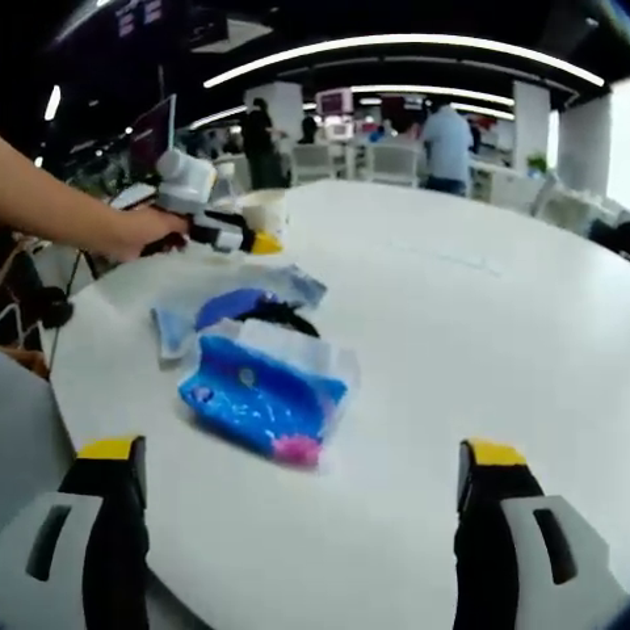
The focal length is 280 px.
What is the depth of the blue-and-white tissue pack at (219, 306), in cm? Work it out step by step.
Actual size ≈ 20.8 cm
Endpoints: (158, 329), (306, 274)
Size in pixels = √((306 - 158)² + (329 - 274)²) = 158 px
Distance from the camera = focal length × actual size / size in pixels = 280 × 20.8 / 158 = 36.9 cm
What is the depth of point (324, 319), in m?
0.334
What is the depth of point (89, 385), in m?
0.272
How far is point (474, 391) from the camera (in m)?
0.223
